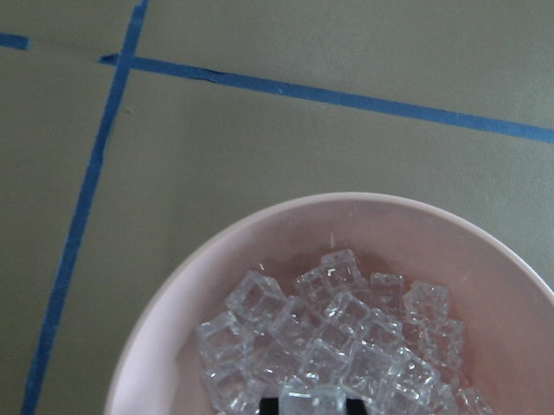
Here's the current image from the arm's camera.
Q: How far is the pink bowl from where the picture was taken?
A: 19.0 cm.
